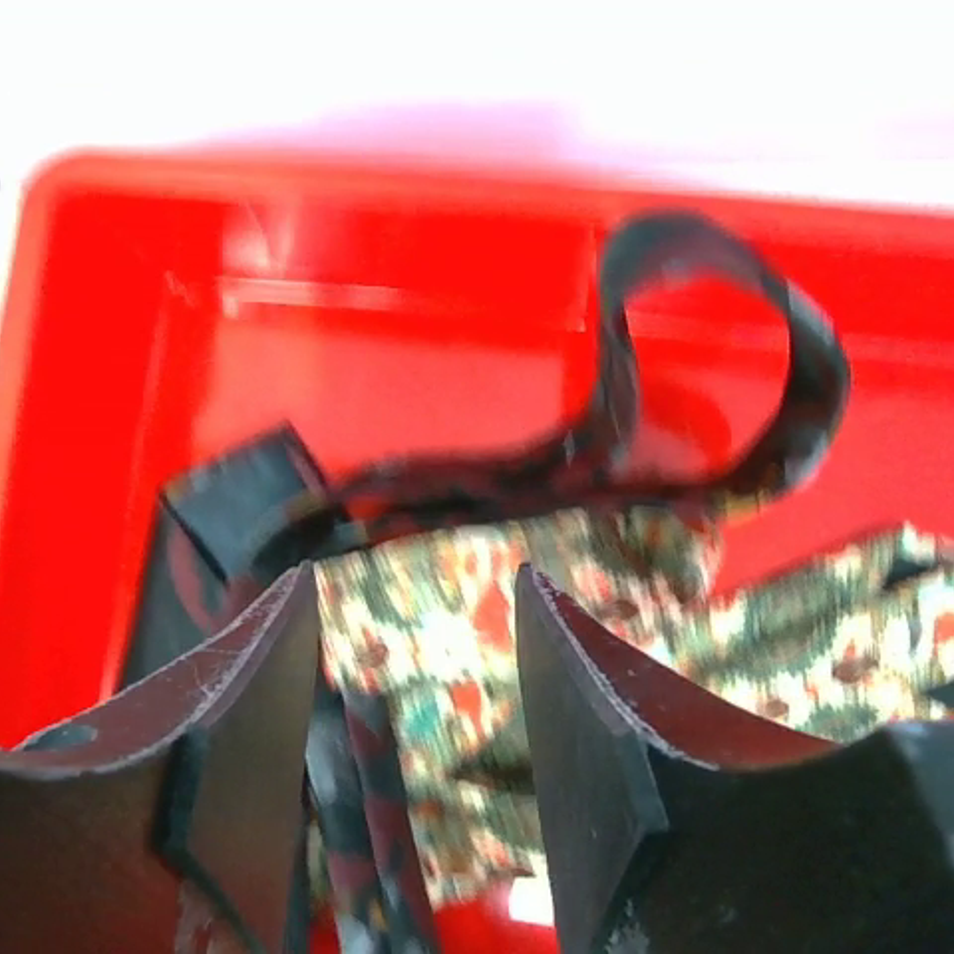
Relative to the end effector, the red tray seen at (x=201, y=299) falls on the left.
